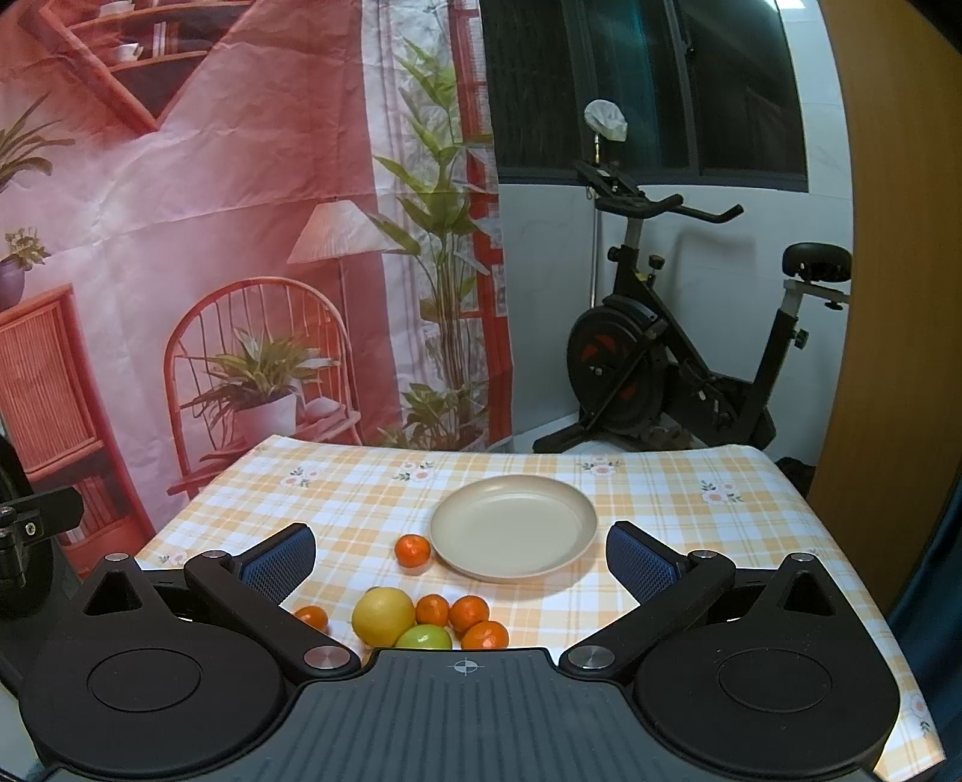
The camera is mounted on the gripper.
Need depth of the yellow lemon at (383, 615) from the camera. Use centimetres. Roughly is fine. 37 cm.
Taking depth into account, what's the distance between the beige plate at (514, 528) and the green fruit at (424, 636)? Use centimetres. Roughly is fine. It's about 21 cm.
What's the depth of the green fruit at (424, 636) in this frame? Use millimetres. 350 mm, roughly.
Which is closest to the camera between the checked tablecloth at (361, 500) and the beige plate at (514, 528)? Pretty sure it's the beige plate.
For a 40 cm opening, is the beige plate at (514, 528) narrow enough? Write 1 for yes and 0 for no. 1
